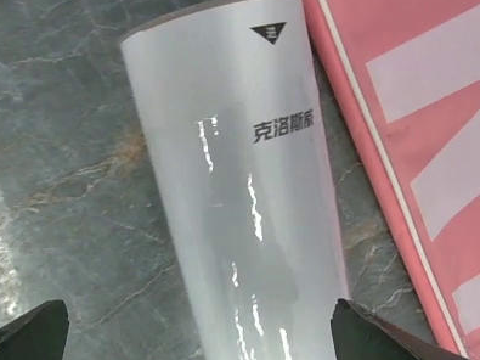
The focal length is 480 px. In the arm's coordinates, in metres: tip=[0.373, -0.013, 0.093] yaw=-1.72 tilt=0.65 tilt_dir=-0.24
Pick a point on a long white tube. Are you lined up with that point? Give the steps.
Long white tube: at (220, 69)
Going straight down, the gripper lands at: (194, 287)
Offset right in the image ≈ 0.008 m
Offset up in the image ≈ 0.074 m
Image right, in the arm's axes = (cos(yaw), sin(yaw)) = (cos(-1.72), sin(-1.72)) = (-0.149, -0.989)
Image up, in the arm's axes = (-sin(yaw), cos(yaw)) = (0.989, -0.149)
Move = offset right × image right + offset up × image up = 0.008 × (-0.149, -0.989) + 0.074 × (0.989, -0.149) = (0.072, -0.019) m
Target = tip + move = (0.373, -0.013) + (0.072, -0.019) = (0.445, -0.032) m
Length of the move = √(0.072² + (-0.019)²) = 0.074 m
Lined up (within 0.02 m)? 0.074 ≥ 0.02, so no
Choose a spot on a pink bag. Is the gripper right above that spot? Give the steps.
Pink bag: at (459, 56)
Going straight down, the gripper lands at: (194, 287)
Offset right in the image ≈ 0.111 m
Offset up in the image ≈ 0.087 m
Image right, in the arm's axes = (cos(yaw), sin(yaw)) = (cos(-1.72), sin(-1.72)) = (-0.149, -0.989)
Image up, in the arm's axes = (-sin(yaw), cos(yaw)) = (0.989, -0.149)
Move = offset right × image right + offset up × image up = 0.111 × (-0.149, -0.989) + 0.087 × (0.989, -0.149) = (0.070, -0.123) m
Target = tip + move = (0.373, -0.013) + (0.070, -0.123) = (0.443, -0.136) m
Length of the move = √(0.070² + (-0.123)²) = 0.142 m
Lined up (within 0.02 m)? 0.142 ≥ 0.02, so no
